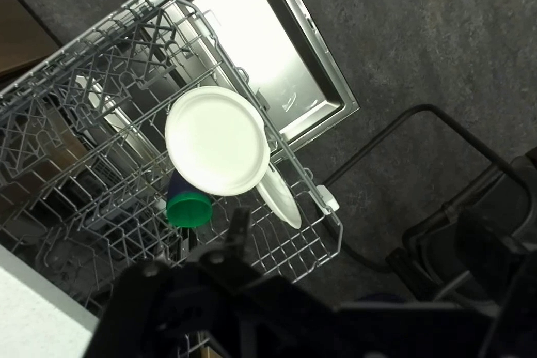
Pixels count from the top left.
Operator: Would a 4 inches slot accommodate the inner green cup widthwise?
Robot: yes
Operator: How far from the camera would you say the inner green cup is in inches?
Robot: 26.4
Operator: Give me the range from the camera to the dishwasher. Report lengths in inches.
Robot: 26.6
